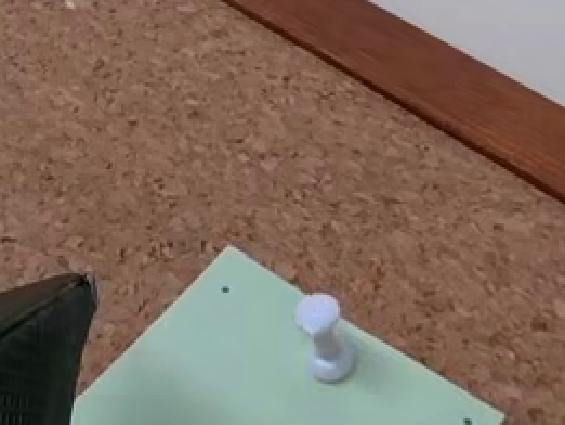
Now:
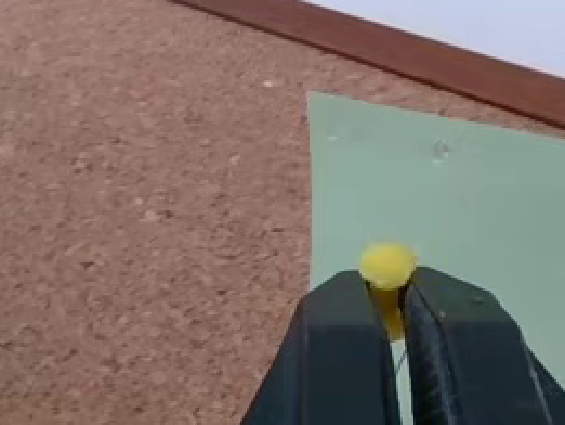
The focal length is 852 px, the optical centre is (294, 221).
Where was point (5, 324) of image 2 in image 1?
out of view
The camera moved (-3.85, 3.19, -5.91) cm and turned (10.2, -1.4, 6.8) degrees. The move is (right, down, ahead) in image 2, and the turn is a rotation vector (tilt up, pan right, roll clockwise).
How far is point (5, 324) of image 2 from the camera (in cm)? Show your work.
Match in image 1: out of view, so can't triangulate
Depth by eye ≈ 18.5 cm
